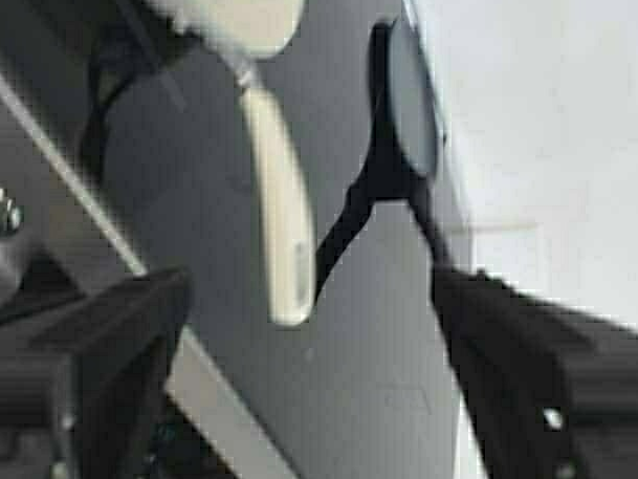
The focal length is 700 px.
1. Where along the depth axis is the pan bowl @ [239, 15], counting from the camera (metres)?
about 0.347 m
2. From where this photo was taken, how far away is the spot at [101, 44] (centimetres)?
about 27.4 cm
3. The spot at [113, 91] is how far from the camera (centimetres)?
about 27.4 cm
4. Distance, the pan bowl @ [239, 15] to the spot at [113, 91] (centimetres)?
about 9.9 cm
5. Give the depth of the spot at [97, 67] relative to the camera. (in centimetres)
about 26.9 cm
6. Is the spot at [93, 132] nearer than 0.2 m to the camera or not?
no
